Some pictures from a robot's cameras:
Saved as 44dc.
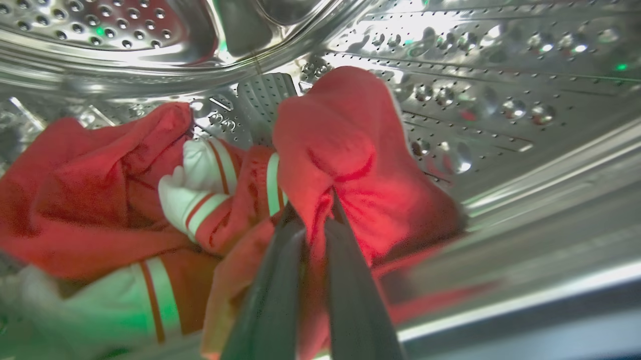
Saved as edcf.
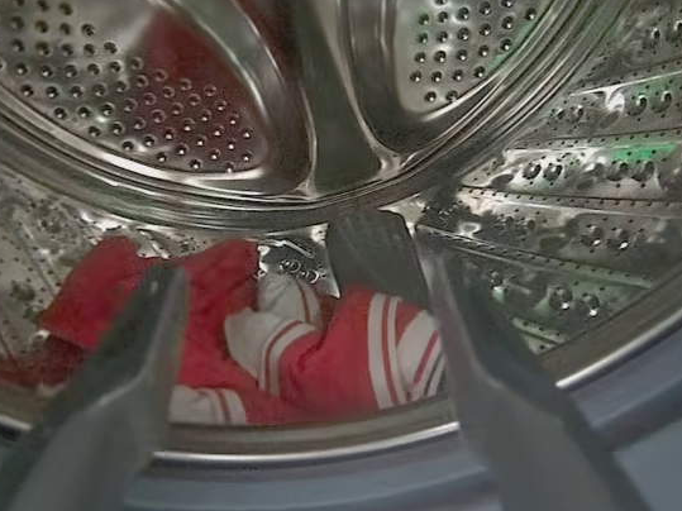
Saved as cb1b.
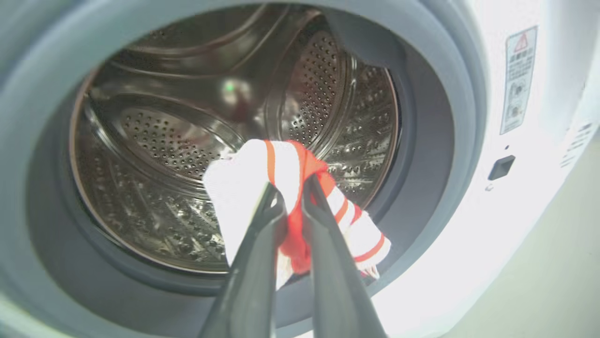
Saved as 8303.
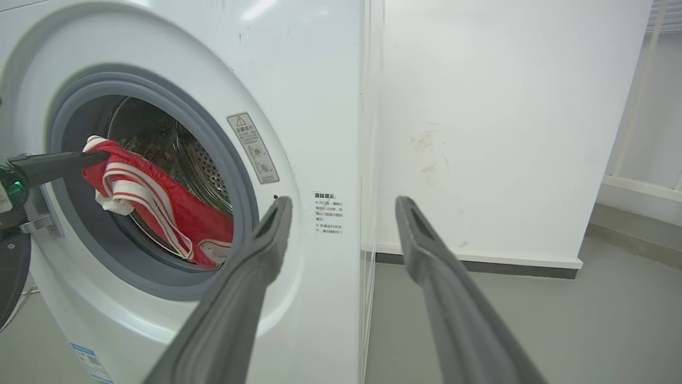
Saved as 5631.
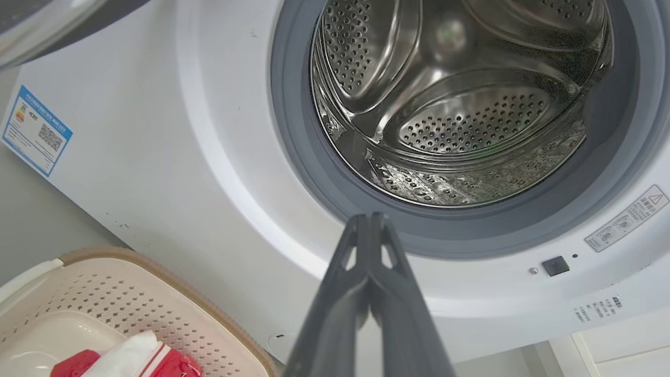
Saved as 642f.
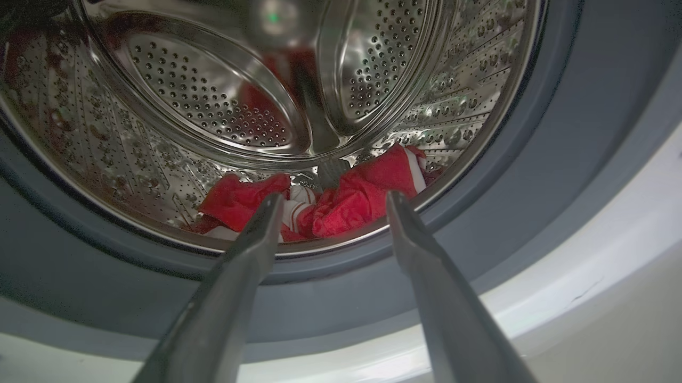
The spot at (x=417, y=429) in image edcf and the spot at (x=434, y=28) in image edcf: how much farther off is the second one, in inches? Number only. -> 7.8
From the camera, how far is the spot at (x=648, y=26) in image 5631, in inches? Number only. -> 8.8
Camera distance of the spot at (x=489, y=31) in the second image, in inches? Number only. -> 18.0
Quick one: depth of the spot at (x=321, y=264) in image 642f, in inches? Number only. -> 10.0
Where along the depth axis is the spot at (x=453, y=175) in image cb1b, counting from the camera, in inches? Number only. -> 7.9
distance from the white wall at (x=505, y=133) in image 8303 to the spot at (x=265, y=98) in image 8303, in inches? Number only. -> 30.1
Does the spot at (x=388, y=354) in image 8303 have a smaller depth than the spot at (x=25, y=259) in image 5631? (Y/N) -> N.
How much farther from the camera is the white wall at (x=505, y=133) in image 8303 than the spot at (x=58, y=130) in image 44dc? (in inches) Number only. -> 23.4
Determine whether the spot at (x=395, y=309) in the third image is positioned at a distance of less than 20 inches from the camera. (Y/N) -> Y.
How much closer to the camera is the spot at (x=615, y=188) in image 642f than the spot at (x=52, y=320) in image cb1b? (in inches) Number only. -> 1.0
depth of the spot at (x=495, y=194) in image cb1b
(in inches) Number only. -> 8.4
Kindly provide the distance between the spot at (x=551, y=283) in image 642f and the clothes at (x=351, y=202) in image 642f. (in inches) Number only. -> 7.9
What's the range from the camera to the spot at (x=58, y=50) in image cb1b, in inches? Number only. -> 3.3
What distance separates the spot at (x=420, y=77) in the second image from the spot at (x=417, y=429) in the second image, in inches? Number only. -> 11.8
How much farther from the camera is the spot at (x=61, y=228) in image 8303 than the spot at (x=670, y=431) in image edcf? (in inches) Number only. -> 8.0
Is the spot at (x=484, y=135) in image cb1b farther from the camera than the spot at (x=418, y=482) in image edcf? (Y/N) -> N.
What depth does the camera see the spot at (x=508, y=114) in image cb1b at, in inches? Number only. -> 6.4
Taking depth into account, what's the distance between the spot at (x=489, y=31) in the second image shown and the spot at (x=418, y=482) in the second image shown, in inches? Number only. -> 13.4
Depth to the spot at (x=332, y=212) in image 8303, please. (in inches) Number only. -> 11.0
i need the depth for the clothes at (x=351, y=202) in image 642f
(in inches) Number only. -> 12.5
